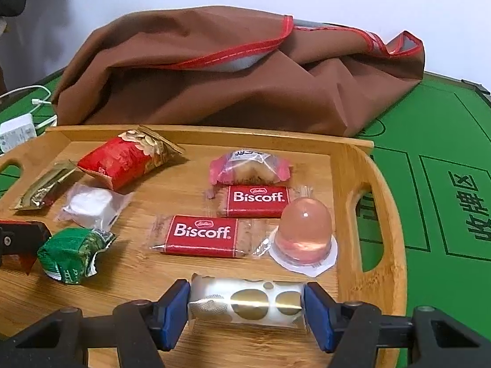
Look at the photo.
Q1. If the green packet seen at (73,255) tows the pink jelly cup behind it, which way is the pair heading in the image, right or left?
A1. Left

Q2. For a person standing opposite the camera and facing it, which side of the pink packet seen at (247,167) is the green packet seen at (73,255) on from their point of view, right or left?
A2. Right

Q3. Judging sizes from this photo as if everything were the same distance away, would you underestimate or overestimate the size of the pink packet seen at (247,167) relative to the green packet seen at (73,255)?
A3. Underestimate

Q4. If objects were handed over in order from the top of the image to the bottom, which of the green packet seen at (73,255) or the pink packet seen at (247,167) would be handed over last?
A4. The green packet

Q5. If you convert top-origin pixel y to y-up coordinates using y' = height - y, which has the smaller y', the pink jelly cup or the pink packet seen at (247,167)?
A5. The pink jelly cup

Q6. Dragging the wooden tray seen at (385,194) to the left in the image: away from the centre or toward the centre?
A6. Toward the centre

